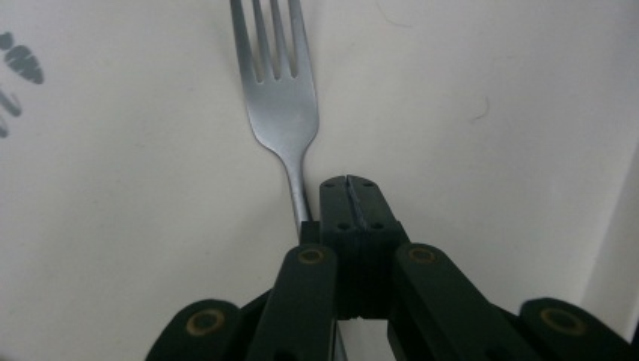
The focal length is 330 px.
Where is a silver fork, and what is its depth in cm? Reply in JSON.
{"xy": [278, 91], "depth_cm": 11.4}
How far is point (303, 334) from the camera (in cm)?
5.0
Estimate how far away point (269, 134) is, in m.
0.113
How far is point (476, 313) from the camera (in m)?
0.054
